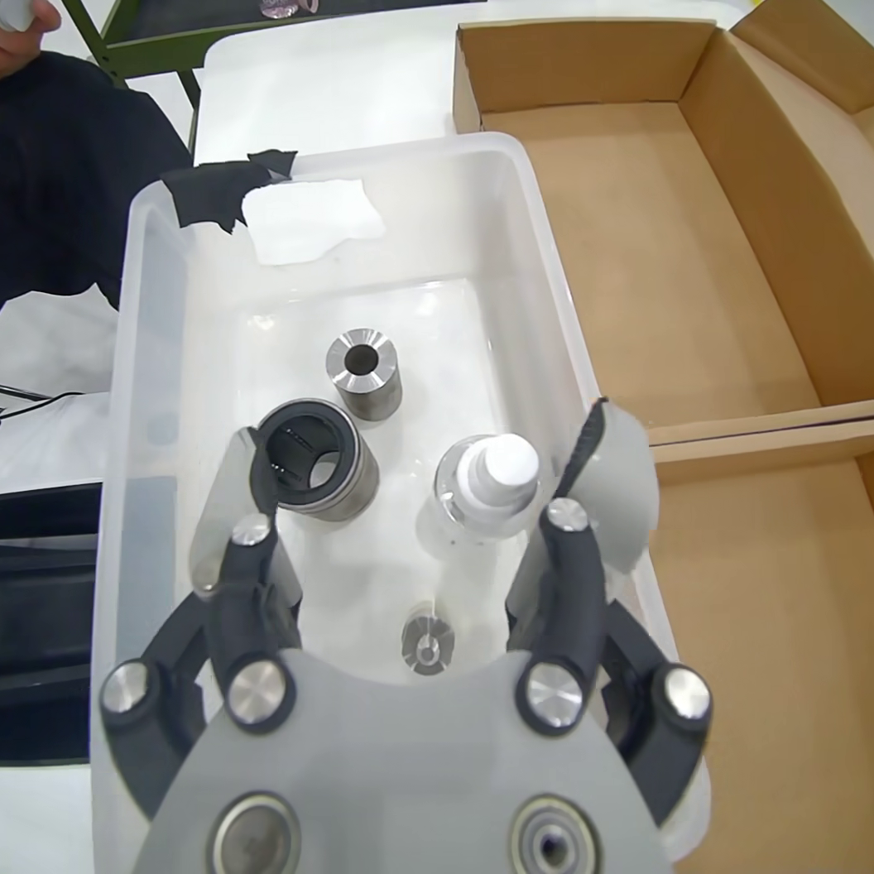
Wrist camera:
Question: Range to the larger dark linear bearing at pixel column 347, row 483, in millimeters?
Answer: 169 millimeters

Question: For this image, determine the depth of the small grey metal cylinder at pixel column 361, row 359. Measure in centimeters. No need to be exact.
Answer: 21 centimeters

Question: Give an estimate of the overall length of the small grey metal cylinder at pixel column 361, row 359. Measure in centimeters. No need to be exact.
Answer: 5 centimeters

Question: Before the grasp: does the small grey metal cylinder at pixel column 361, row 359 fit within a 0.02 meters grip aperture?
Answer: no

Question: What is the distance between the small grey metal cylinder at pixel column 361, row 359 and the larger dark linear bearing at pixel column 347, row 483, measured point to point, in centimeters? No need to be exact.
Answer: 7 centimeters

